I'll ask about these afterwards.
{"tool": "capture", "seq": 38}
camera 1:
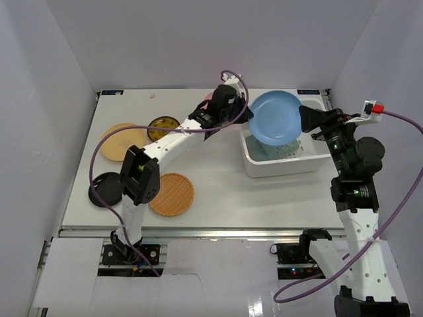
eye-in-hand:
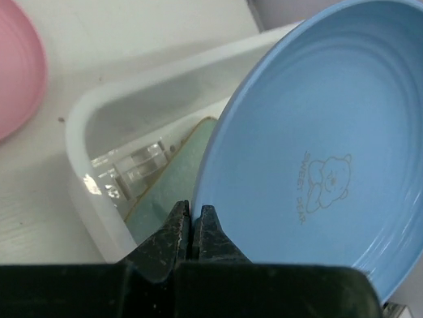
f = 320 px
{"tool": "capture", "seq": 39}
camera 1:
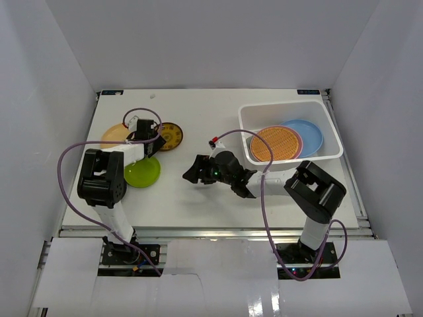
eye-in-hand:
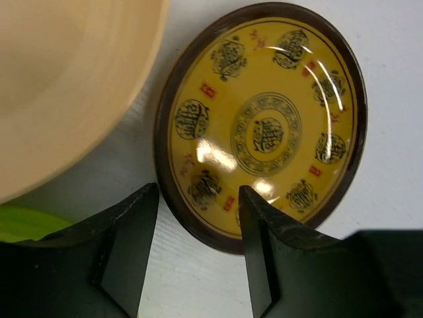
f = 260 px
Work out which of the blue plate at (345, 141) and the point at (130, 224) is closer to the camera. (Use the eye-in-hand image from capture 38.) blue plate at (345, 141)
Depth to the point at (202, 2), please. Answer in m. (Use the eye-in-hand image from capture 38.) 0.528
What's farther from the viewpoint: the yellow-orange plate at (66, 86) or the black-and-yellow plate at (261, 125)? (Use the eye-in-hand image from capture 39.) black-and-yellow plate
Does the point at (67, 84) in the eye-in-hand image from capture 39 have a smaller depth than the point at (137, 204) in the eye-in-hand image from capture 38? yes
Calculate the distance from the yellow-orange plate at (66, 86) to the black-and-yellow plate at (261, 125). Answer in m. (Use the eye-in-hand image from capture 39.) 0.110
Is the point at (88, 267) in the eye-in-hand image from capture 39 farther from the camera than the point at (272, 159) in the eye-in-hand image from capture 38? no
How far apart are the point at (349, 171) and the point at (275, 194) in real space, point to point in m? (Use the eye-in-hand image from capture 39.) 0.059
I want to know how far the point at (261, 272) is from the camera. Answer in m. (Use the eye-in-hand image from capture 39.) 0.082
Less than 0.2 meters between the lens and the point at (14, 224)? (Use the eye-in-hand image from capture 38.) no
